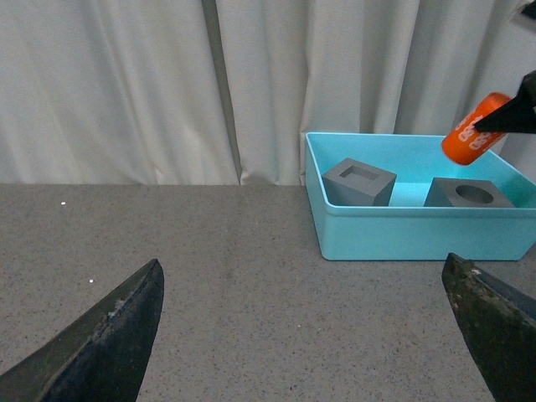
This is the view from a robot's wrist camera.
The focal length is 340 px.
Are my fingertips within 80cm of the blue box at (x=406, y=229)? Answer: Yep
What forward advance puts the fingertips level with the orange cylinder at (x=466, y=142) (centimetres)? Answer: Counting only the direction the gripper points, the orange cylinder at (x=466, y=142) is ahead of the jaw tips by 27.8cm.
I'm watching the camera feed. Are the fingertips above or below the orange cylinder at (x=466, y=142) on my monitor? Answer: In the image, the fingertips are below the orange cylinder at (x=466, y=142).
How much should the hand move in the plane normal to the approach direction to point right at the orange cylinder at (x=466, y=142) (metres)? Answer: To line the gripper up with the orange cylinder at (x=466, y=142) in its own frame, it should move 0.213m to the right and 0.057m down.
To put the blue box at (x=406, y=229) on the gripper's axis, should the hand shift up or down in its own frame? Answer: To aim directly at the blue box at (x=406, y=229), the end effector must shift, in its own frame, down.
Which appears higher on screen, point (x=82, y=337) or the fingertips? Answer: In the frame, the fingertips appear higher than point (x=82, y=337).
